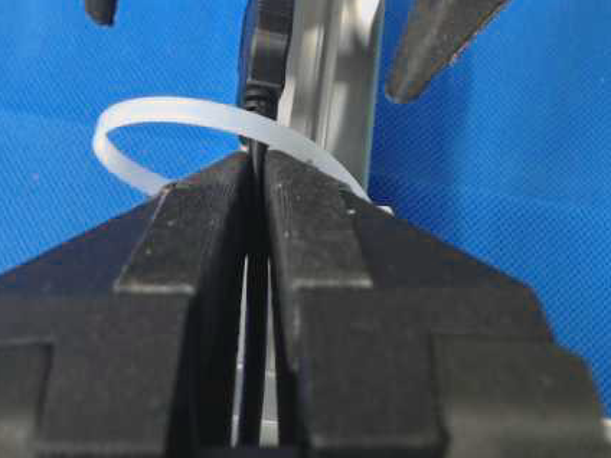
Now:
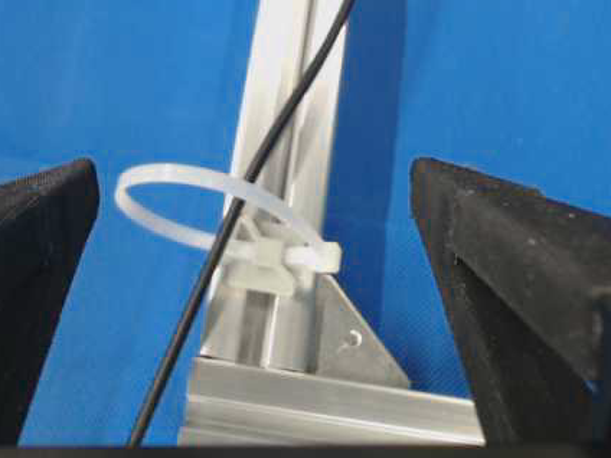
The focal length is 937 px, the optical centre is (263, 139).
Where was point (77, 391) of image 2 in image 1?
hidden
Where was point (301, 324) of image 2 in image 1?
hidden
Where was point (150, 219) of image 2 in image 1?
[141, 177]
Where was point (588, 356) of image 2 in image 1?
on the gripper
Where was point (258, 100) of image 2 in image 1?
hidden
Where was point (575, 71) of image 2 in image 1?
out of view
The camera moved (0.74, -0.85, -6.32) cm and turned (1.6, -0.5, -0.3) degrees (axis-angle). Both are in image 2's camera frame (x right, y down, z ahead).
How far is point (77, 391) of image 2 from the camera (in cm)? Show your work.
Match in image 1: hidden, so can't triangulate
Depth by eye ≈ 27.2 cm
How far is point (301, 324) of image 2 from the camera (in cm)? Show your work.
Match in image 1: hidden, so can't triangulate
Depth by eye ≈ 25.6 cm
